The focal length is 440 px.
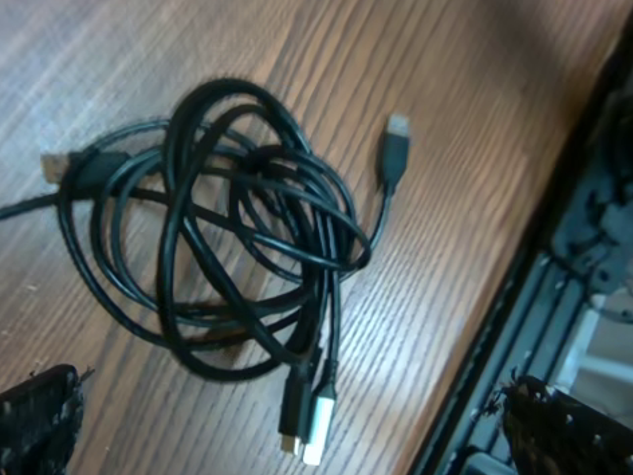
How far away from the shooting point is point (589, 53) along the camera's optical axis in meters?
0.326

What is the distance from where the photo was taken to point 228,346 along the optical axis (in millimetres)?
222

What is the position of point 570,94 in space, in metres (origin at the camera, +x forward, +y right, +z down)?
(0.319, 0.183, -0.103)

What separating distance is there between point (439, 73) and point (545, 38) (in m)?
0.097

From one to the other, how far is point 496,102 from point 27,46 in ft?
0.882

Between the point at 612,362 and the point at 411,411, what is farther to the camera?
the point at 612,362

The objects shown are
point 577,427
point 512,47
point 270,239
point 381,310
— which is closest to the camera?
point 577,427

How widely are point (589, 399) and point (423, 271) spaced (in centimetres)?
170.1

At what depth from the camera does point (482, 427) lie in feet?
0.879

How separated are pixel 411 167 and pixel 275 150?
0.368 ft

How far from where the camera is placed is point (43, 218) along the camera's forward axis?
191 millimetres

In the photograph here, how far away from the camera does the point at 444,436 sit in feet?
0.875

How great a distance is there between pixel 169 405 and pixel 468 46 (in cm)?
27.7

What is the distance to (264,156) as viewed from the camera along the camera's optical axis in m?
0.187

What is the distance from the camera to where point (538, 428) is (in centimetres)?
8.5

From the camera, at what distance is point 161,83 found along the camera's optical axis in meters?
0.210

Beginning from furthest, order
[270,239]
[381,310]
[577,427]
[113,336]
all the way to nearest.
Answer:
[381,310] → [113,336] → [270,239] → [577,427]

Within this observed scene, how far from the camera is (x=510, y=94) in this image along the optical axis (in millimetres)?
297

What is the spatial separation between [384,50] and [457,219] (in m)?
0.113

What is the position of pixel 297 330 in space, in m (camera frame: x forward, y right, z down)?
(0.186, -0.008, 0.040)

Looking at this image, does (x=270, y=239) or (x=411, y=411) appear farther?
(x=411, y=411)

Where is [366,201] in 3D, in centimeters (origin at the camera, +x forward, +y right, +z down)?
(25.5, 2.9, -2.1)

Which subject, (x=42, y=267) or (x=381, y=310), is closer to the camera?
(x=42, y=267)
